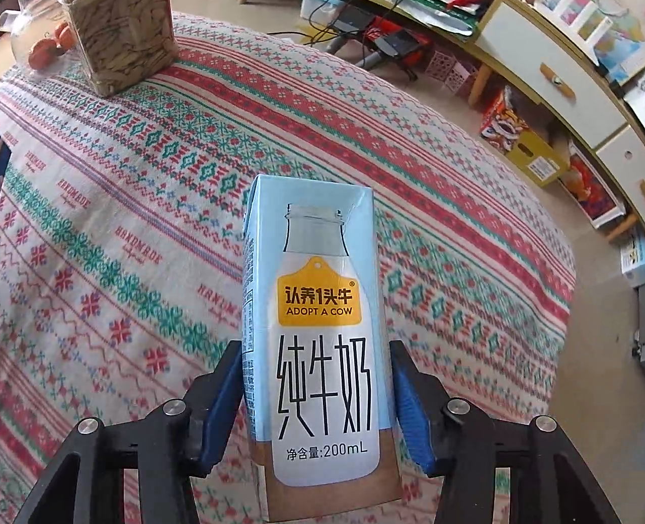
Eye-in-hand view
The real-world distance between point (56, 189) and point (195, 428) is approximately 7.6 in.
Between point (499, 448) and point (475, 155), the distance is 9.8 in.
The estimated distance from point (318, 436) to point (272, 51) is 11.4 in.
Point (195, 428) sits 2.6 in from the camera.
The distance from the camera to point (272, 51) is 9.2 in.
